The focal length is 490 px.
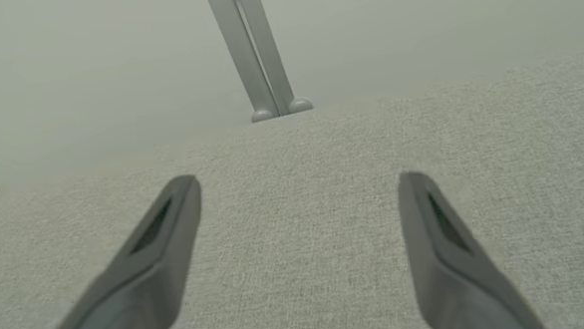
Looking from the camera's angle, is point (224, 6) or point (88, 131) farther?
point (88, 131)

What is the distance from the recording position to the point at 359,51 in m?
0.76

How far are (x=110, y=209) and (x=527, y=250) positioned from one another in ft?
1.06

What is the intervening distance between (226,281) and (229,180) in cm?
11.5

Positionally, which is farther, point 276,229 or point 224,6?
point 224,6

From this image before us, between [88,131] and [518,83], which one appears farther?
[88,131]

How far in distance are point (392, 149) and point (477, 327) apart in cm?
29.2

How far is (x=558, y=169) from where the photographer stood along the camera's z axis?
0.29 meters

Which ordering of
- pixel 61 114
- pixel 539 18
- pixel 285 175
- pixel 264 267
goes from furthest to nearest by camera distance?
pixel 61 114, pixel 539 18, pixel 285 175, pixel 264 267

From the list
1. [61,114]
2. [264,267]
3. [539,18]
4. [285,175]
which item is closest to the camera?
[264,267]

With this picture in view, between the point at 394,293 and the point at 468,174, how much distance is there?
101 millimetres

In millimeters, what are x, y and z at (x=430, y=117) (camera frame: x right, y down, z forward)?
(107, -37, 385)

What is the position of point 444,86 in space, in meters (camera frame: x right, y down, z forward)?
(0.136, -0.069, 0.438)

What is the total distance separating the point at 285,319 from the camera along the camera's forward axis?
25.8 centimetres

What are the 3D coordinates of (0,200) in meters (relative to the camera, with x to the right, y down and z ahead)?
(-0.323, 0.041, 0.533)

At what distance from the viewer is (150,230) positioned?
9.2cm

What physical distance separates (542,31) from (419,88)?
1.261 feet

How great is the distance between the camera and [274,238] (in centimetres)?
31.2

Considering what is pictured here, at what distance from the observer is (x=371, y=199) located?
1.036ft

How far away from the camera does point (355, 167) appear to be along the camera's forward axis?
352mm

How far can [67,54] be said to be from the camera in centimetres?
80.6

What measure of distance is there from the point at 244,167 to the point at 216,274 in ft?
0.40

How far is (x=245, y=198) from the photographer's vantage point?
361 millimetres
